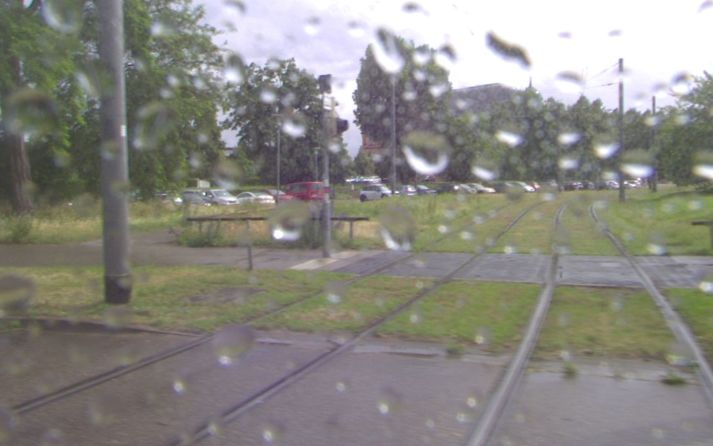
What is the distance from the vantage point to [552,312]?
7445 millimetres

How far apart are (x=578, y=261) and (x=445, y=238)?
570cm

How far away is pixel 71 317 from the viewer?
710cm

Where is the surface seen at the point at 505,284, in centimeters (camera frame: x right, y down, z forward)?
(235, 92, 991)

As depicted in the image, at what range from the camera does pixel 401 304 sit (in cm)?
842

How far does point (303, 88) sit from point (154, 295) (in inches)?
2597

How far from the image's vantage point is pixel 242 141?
75.8 m

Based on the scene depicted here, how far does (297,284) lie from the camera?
9.80 m

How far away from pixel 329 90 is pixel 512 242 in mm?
6658

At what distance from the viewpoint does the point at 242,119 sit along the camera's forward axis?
240ft

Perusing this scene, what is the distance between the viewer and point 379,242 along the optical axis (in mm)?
16284

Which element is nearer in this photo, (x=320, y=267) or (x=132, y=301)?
(x=132, y=301)

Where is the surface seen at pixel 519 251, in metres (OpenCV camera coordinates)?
(3.74, 0.63, 14.33)

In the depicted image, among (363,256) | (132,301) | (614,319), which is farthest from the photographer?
(363,256)

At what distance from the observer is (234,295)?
28.8 ft

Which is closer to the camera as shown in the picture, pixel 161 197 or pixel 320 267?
pixel 320 267

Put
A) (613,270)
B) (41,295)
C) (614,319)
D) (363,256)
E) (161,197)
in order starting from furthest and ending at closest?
(161,197) → (363,256) → (613,270) → (41,295) → (614,319)

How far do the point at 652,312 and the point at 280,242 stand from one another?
10139mm

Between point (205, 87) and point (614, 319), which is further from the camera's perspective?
point (205, 87)

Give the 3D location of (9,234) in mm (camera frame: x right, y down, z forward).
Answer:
(-9693, 306, 16972)

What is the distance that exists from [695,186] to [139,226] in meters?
41.6

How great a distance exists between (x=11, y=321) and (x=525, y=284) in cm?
725

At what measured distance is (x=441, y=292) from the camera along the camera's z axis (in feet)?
29.7
